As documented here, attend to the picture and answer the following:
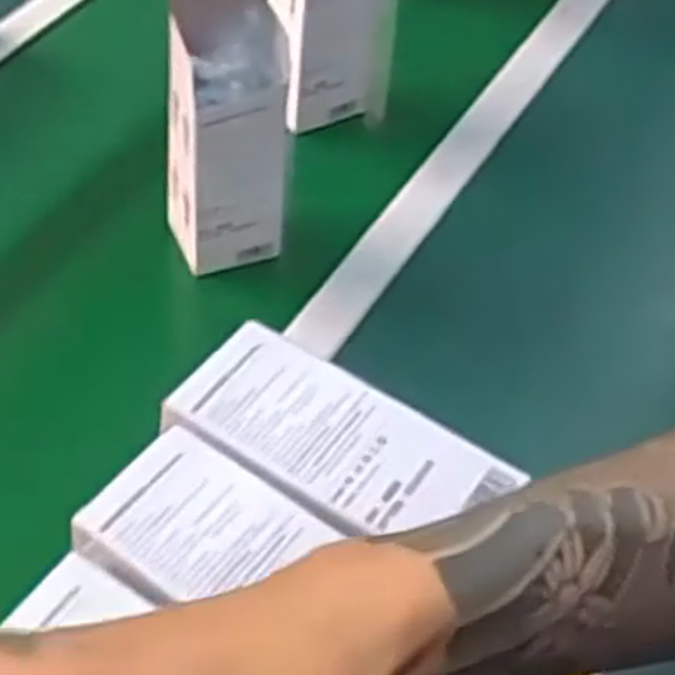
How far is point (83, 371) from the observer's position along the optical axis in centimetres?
88.3

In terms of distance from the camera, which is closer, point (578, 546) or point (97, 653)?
point (97, 653)

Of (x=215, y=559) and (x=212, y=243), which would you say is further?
(x=212, y=243)

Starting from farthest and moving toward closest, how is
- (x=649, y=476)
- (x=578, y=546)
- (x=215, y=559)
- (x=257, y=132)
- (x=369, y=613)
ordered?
(x=257, y=132) > (x=215, y=559) > (x=649, y=476) > (x=578, y=546) > (x=369, y=613)

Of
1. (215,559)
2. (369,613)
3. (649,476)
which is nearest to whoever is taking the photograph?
(369,613)

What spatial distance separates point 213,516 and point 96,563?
57 mm

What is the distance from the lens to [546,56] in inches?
41.46

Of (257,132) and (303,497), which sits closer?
(303,497)

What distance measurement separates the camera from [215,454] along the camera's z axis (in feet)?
1.638

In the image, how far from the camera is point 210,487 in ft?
1.609

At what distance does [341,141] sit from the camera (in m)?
0.954

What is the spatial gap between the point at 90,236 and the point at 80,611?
0.485 meters

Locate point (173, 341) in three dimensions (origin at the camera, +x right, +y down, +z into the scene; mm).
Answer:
(-141, 4, 920)

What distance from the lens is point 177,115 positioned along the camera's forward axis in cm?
76.5

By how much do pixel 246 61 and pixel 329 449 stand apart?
1.126 ft

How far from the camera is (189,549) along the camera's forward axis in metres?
0.471

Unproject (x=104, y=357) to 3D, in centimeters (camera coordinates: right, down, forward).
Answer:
(-19.5, 1.7, 89.2)

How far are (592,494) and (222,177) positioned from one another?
47.7 cm

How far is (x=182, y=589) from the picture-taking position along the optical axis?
1.498ft

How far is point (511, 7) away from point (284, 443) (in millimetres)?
778

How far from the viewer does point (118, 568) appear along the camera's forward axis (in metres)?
0.458

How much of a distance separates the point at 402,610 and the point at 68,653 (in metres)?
0.090

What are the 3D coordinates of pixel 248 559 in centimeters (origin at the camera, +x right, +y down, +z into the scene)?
(-3.9, 9.7, 46.9)
